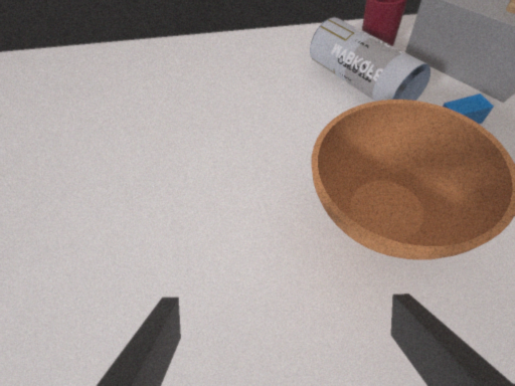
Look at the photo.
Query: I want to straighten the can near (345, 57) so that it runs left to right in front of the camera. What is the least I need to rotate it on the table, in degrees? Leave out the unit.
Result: 55
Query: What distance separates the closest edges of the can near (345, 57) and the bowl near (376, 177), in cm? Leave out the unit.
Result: 5.8
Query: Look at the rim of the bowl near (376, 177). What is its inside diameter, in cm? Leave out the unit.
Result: 12.2
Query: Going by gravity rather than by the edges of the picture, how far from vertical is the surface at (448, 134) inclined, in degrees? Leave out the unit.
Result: 16
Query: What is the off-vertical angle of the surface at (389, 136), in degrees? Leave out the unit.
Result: 27
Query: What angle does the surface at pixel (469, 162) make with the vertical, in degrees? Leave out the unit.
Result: 22
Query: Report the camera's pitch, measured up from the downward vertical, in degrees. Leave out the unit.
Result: 34
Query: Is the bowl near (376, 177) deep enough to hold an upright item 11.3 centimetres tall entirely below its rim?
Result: no
